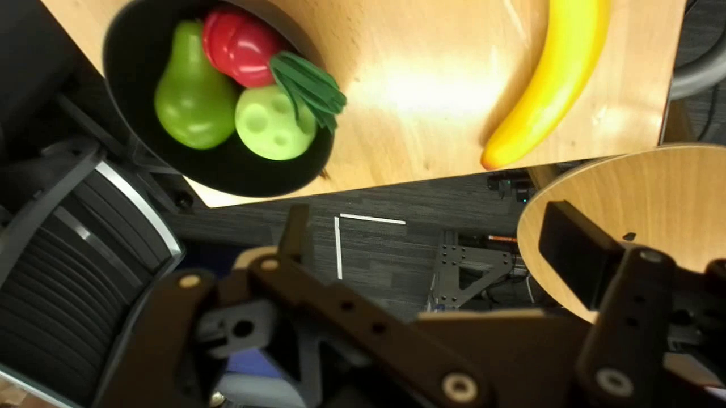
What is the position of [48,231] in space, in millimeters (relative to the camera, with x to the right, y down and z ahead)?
(-788, 63, 1039)

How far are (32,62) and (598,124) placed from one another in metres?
1.41

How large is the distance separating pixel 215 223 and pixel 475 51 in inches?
72.55

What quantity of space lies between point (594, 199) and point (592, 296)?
1.437ft

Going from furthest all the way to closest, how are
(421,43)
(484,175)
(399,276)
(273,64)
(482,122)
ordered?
1. (399,276)
2. (484,175)
3. (482,122)
4. (421,43)
5. (273,64)

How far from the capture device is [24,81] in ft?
3.73

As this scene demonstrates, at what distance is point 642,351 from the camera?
74 millimetres

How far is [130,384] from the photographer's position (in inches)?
2.91

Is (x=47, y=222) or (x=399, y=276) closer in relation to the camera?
(x=47, y=222)

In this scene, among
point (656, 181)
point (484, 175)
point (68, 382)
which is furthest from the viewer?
point (484, 175)

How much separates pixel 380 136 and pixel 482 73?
103mm

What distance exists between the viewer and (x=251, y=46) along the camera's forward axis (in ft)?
0.91

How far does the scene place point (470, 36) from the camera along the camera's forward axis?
30.0cm

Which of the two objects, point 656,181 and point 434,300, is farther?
point 434,300

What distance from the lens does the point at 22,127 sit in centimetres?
120.9

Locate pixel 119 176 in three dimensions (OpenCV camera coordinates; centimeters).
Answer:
(-70.3, -8.5, 119.5)

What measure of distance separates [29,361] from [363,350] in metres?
1.14

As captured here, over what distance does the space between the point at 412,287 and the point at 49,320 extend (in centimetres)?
145.7

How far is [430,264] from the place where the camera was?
6.239 ft

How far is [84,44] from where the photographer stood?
0.36 meters

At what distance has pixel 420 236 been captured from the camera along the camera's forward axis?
1.78m

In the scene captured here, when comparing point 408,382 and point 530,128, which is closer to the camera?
point 408,382

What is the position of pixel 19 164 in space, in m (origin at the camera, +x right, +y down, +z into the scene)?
(-0.972, -0.118, 1.175)
